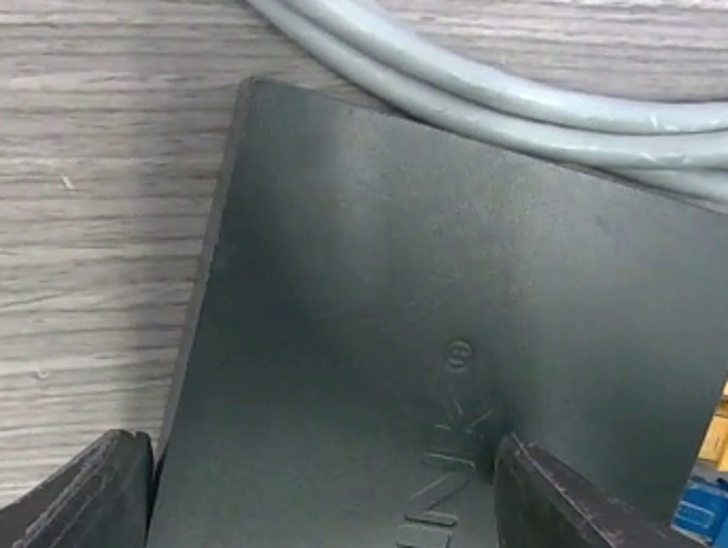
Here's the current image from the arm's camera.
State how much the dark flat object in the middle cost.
Can't tell its price from the photo

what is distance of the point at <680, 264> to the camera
About 15.0 centimeters

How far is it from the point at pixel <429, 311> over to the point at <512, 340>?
About 1.6 centimeters

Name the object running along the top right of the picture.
A looped grey cable

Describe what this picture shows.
A dark, flat-sided object with raised lettering lies on a grey wood-grain surface between two dark gripper fingers, with a looped grey cable above it and some yellow and blue items at the right edge.

